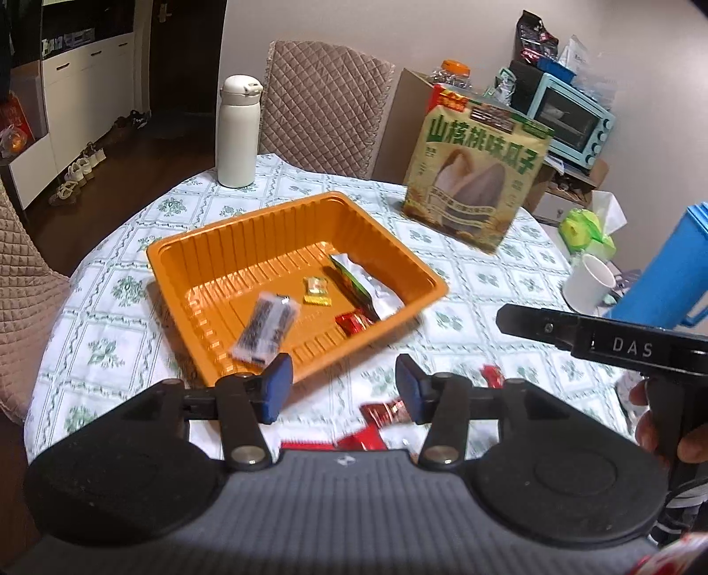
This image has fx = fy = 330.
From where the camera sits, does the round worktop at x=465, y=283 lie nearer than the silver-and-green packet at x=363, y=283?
no
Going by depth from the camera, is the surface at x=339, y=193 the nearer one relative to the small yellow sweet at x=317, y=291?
no
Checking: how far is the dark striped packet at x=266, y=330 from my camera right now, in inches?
12.5in
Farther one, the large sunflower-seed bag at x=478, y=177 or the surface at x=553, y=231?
the surface at x=553, y=231
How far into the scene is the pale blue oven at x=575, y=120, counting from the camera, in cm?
98.6cm
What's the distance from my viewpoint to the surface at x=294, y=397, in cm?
29.9cm
